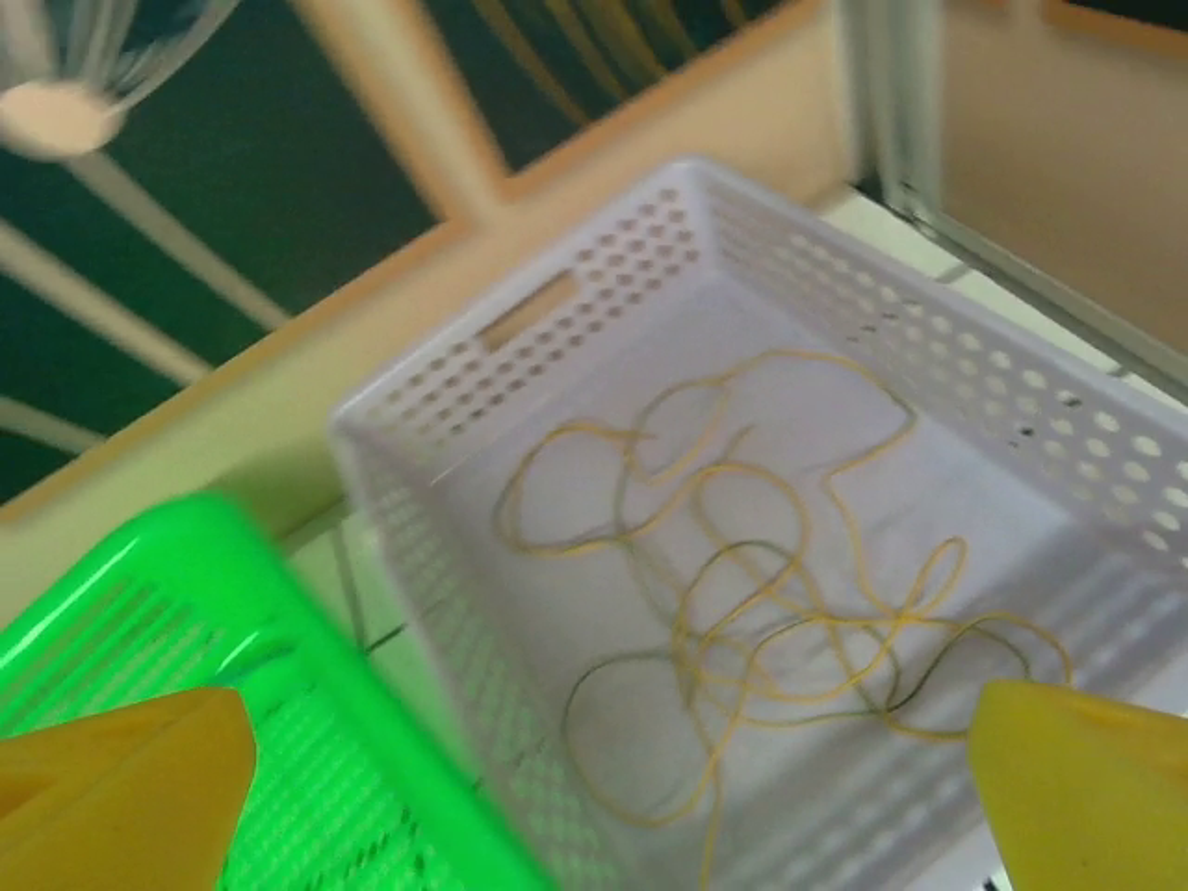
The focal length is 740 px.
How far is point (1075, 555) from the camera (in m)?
0.295
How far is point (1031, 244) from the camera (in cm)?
41.4
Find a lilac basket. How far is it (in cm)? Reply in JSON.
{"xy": [557, 316], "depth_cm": 41.9}
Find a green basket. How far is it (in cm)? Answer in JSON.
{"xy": [147, 593], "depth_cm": 38.8}
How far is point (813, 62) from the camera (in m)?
0.438
